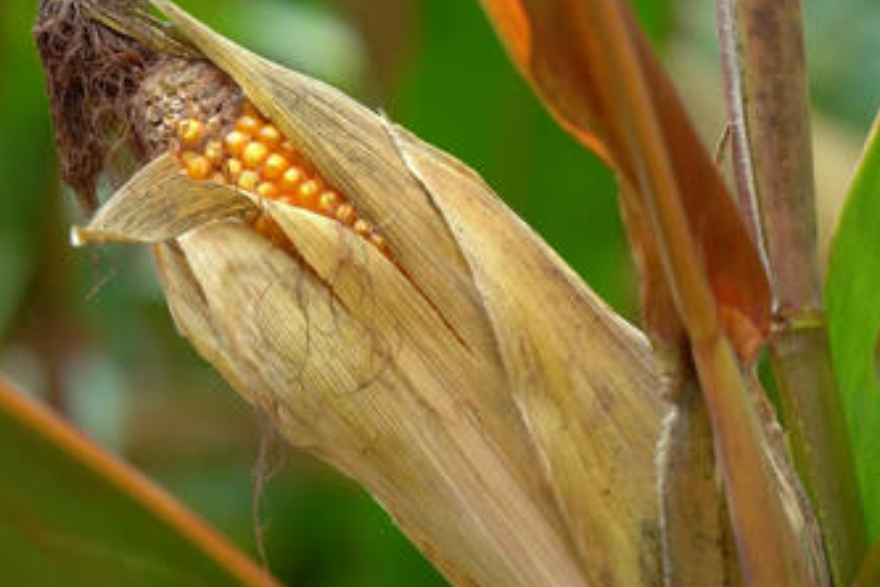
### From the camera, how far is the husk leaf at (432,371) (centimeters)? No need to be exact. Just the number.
60

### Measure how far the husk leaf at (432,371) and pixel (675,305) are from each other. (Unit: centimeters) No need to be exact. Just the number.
8

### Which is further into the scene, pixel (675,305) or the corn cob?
corn cob

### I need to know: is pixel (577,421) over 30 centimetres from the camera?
Yep

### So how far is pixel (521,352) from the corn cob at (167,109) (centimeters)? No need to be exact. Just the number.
10

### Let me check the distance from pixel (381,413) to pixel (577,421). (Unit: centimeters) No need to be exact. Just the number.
4

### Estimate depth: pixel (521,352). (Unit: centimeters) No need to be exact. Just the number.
59

